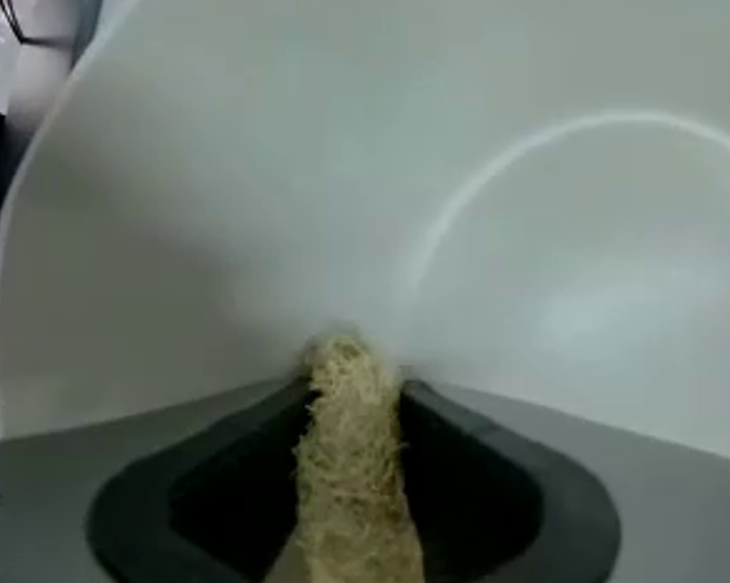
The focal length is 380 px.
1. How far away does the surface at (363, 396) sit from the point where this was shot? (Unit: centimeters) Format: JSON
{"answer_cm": 10.3}
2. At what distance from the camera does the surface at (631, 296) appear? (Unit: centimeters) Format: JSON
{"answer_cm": 10.9}
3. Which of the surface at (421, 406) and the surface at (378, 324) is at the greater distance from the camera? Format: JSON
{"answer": "surface at (378, 324)"}
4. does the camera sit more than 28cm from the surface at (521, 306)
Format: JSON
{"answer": false}
